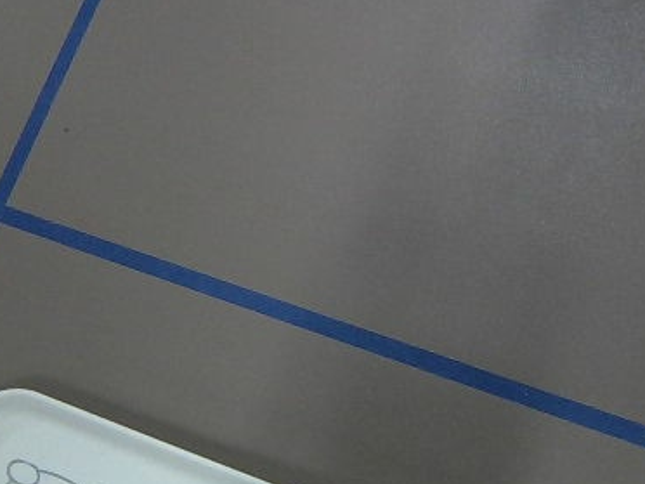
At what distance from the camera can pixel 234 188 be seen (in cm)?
44.1

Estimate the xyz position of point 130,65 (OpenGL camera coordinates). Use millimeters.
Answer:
(-111, 103, -468)

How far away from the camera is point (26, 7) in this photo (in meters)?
0.488

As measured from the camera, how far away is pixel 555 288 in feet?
1.315

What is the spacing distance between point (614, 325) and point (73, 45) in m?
0.342

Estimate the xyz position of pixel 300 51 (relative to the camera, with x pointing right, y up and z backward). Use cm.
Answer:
(-1.2, 10.8, -45.2)

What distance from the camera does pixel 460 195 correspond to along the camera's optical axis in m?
0.419

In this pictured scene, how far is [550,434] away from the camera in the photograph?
387 millimetres

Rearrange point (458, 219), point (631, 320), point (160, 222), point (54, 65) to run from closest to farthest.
1. point (631, 320)
2. point (458, 219)
3. point (160, 222)
4. point (54, 65)

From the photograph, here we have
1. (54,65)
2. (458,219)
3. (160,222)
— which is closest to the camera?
(458,219)

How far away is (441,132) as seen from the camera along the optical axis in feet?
1.406

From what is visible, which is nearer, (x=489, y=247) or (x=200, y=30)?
(x=489, y=247)

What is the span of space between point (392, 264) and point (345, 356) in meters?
0.053

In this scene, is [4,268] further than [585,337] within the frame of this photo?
Yes

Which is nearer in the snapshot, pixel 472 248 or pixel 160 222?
pixel 472 248

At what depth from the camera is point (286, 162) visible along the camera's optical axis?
0.440 m

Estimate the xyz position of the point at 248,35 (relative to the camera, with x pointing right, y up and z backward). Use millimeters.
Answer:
(-42, 119, -460)

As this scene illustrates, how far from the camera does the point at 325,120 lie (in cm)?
44.1

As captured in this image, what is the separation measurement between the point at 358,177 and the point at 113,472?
0.649 feet

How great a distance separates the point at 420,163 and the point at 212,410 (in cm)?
16.9

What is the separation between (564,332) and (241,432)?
0.171 meters

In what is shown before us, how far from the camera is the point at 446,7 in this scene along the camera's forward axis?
44.3cm

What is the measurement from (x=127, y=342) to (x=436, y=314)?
0.539 ft
